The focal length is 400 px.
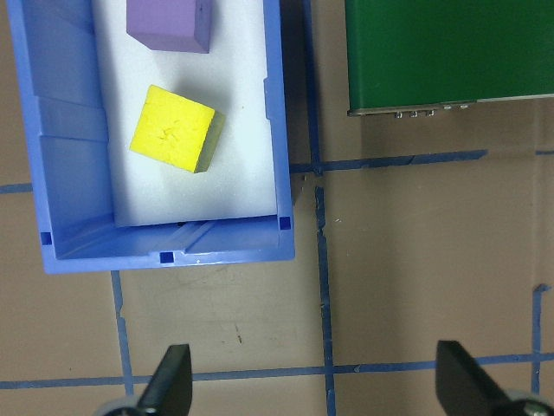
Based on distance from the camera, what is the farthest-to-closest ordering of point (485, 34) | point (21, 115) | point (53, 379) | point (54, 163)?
point (53, 379)
point (21, 115)
point (485, 34)
point (54, 163)

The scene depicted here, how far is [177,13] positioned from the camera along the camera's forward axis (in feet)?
1.068

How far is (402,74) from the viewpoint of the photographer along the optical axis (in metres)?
0.353

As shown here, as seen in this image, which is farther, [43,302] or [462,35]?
[43,302]

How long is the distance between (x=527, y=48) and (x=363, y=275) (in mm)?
267

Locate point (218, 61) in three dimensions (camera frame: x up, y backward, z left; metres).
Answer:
(0.143, -0.388, 0.060)

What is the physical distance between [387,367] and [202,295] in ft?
0.753

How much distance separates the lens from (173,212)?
1.331ft

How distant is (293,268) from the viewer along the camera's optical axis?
450 mm

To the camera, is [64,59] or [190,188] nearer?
[64,59]

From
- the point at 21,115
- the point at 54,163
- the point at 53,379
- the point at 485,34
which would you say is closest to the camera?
the point at 54,163

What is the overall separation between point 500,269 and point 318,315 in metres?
0.209

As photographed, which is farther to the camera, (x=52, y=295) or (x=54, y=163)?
(x=52, y=295)

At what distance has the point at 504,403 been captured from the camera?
0.105 metres

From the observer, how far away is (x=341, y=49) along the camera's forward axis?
416mm

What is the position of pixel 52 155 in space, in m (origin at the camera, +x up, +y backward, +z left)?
(0.041, -0.313, 0.178)

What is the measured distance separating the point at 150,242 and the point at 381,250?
24.6cm

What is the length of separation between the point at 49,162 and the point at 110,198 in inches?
3.83

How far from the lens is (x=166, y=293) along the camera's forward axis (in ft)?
1.502

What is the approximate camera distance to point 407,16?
34.8 cm

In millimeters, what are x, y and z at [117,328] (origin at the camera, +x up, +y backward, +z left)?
(-140, -465, 189)

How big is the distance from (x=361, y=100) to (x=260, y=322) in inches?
10.52

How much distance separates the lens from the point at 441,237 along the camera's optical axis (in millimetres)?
442
